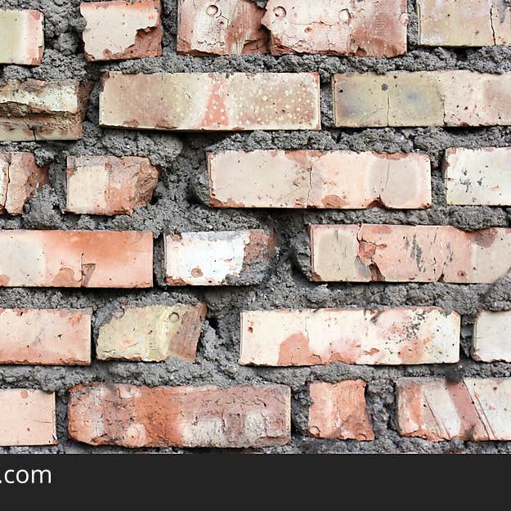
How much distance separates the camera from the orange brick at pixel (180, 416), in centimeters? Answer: 116.1
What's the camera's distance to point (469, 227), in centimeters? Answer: 116.1
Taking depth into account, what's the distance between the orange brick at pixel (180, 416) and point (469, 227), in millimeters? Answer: 393
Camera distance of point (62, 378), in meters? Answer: 1.164
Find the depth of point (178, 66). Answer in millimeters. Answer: 1152
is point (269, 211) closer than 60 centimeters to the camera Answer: No.
